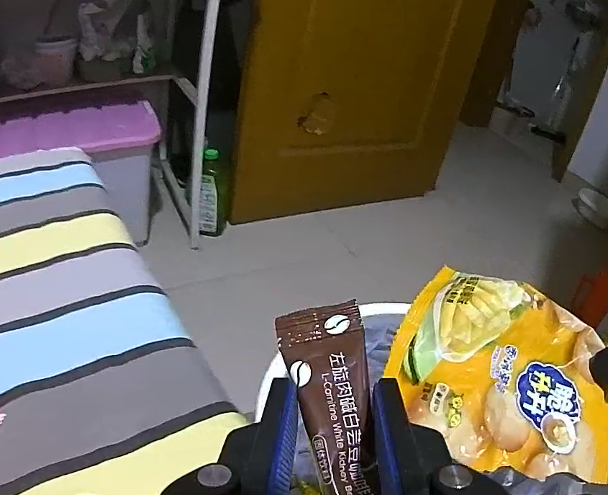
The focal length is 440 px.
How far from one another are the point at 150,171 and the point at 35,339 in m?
0.83

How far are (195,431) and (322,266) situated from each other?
991 millimetres

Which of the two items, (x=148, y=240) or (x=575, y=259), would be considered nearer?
(x=148, y=240)

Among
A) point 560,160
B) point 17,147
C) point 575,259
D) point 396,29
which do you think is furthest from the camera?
point 560,160

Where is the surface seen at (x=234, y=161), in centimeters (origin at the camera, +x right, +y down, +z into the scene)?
(-18.7, -23.0, 115.7)

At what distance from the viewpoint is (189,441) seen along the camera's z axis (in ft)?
0.64

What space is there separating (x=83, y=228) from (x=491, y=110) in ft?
9.63

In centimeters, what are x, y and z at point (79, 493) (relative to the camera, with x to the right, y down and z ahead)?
(-10.4, 10.8, 15.9)

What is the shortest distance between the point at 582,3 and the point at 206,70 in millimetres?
3309

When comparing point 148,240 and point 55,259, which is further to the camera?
point 148,240

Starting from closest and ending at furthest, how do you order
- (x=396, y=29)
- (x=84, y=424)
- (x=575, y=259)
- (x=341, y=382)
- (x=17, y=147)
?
1. (x=341, y=382)
2. (x=84, y=424)
3. (x=17, y=147)
4. (x=396, y=29)
5. (x=575, y=259)

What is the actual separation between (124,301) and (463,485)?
24.0 cm

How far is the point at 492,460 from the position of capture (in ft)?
0.48

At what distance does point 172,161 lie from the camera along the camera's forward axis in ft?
4.40

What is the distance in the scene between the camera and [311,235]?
1299mm

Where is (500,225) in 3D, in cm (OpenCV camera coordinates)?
(75.5, -9.3, 159.2)

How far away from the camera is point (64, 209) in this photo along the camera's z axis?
12.96 inches

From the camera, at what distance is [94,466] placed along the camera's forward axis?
172 millimetres

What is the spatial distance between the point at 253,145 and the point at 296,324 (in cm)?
105.8

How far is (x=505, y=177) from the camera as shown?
2049 mm

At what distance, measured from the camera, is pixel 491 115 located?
275.6cm

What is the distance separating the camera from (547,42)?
8.870 ft

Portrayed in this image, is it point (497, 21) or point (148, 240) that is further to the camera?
point (497, 21)
